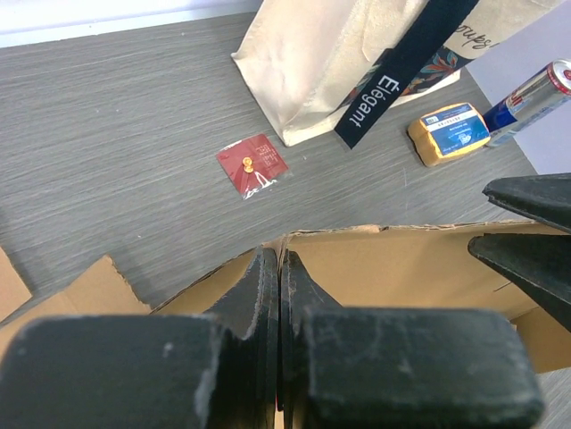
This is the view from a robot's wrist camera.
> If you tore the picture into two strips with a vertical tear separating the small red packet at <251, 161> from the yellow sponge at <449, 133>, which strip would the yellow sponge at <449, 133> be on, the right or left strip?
right
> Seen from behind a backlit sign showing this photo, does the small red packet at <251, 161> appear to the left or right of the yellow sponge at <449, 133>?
right
